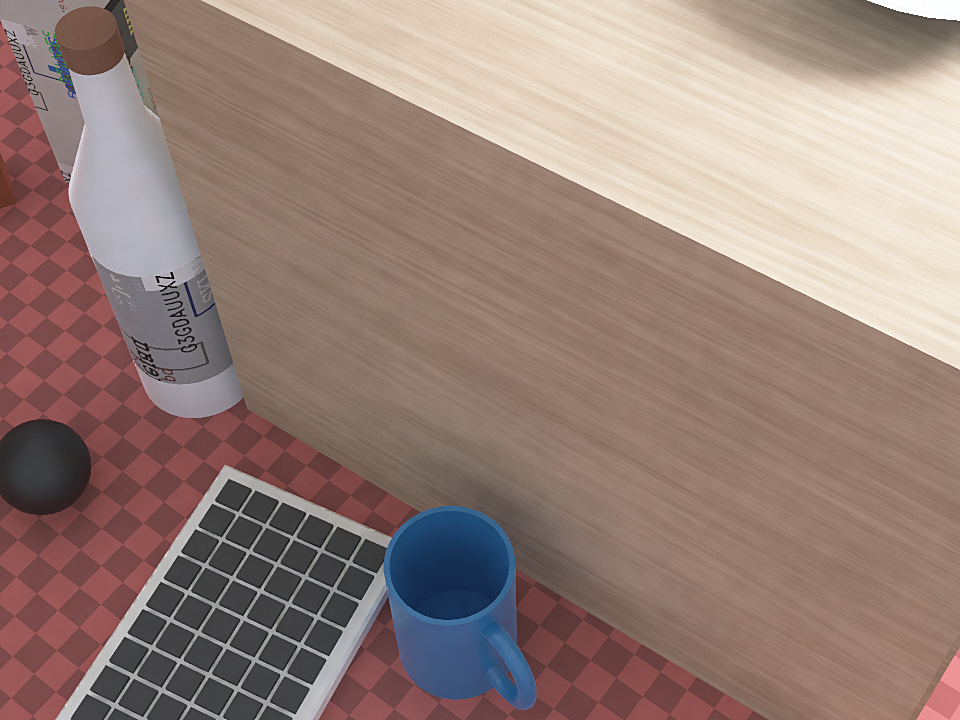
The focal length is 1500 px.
The mug near column 453, row 585 has a width of 6.6 centimetres.
The bottle near column 142, row 228 is approximately 6.0 centimetres in width.
The camera is separated from the mug near column 453, row 585 by 87.6 centimetres.
